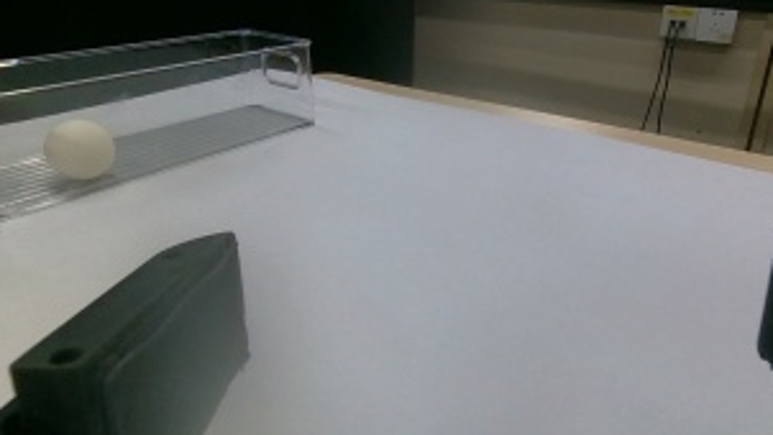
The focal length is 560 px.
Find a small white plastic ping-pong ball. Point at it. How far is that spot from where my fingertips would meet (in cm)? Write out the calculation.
Where the fingertips would meet: pixel (493, 249), depth ≈ 11.2 cm
Small white plastic ping-pong ball: pixel (78, 147), depth ≈ 34.9 cm
Forward = object depth - fingertip depth = 34.9 - 11.2 = 23.7 cm
Right of the fingertips ≈ -24.3 cm
Down from the fingertips ≈ -5.1 cm
Total distance = sqrt(forward^2 + right^2 + down^2) = sqrt(23.7^2 + (-24.3)^2 + (-5.1)^2) = 34.3 cm
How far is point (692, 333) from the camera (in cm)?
23.7
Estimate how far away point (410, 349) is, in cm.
23.1
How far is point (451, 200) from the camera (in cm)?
35.8
